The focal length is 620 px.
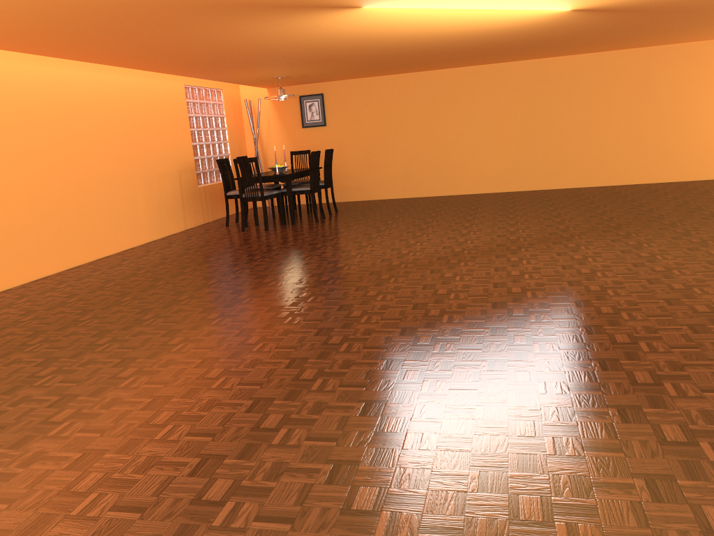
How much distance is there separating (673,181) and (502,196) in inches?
87.7

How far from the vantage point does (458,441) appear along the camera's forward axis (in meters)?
1.88

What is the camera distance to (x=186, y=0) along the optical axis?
10.9 feet

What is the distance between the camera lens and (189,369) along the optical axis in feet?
8.83

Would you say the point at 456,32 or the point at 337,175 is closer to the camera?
the point at 456,32

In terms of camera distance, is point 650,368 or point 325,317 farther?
point 325,317

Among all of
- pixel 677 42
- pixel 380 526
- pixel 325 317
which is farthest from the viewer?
pixel 677 42

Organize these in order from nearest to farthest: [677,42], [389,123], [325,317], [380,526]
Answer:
[380,526] → [325,317] → [677,42] → [389,123]

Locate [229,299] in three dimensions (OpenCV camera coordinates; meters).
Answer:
(-0.80, 0.20, 3.86)

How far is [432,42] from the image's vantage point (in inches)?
227

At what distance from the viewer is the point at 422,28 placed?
492 cm

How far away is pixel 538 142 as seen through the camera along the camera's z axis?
27.3ft

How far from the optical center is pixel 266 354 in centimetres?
280

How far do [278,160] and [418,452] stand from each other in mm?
7809

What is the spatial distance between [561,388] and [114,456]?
1.52 meters

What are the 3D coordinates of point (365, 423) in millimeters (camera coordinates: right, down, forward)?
(27, 514, 2047)

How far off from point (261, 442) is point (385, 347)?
0.91m

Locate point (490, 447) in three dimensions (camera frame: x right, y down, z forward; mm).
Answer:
(394, 530, 1825)

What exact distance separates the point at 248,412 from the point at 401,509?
2.70 ft

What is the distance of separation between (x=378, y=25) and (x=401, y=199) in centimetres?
424

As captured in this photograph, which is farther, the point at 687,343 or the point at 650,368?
the point at 687,343

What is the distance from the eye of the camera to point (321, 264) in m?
4.72

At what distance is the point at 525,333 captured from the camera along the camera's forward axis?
2.79 meters
